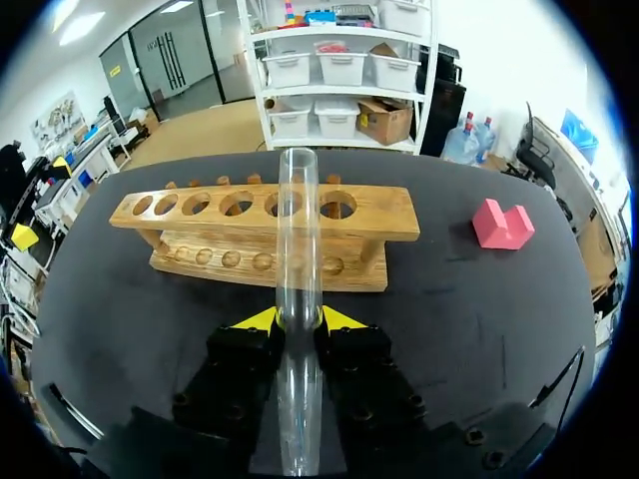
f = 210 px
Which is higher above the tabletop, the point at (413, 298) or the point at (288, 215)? The point at (288, 215)
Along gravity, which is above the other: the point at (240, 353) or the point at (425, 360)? The point at (240, 353)
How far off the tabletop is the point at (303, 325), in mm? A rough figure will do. 71 millimeters
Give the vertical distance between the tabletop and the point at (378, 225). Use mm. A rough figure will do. 85 millimeters
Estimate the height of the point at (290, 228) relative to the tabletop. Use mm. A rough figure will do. 89 millimeters
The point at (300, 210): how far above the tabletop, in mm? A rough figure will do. 92 millimeters
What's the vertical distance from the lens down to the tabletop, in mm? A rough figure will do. 167 millimeters
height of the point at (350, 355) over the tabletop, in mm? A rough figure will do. 86 millimeters
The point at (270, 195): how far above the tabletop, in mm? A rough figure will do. 85 millimeters
